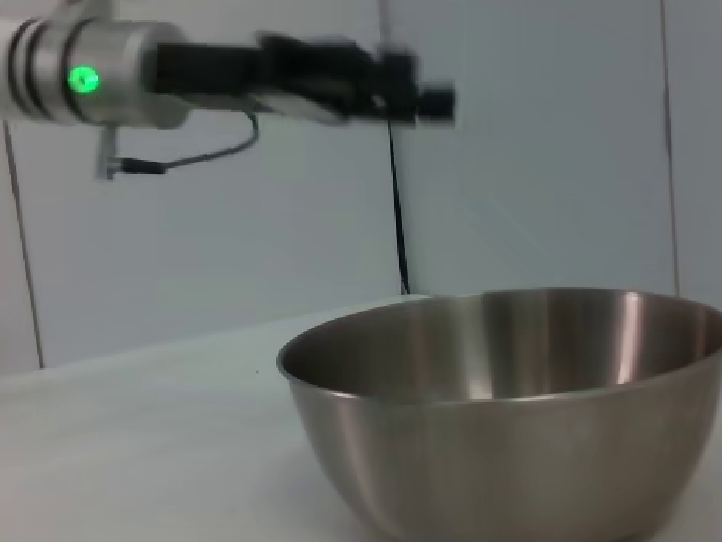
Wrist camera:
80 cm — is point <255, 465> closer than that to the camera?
Yes
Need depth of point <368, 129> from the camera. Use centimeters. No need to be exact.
107 cm
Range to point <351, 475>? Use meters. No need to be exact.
0.44 m
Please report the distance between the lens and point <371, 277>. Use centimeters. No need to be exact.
109 cm
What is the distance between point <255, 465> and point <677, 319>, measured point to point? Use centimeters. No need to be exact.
27 cm
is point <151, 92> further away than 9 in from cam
Yes
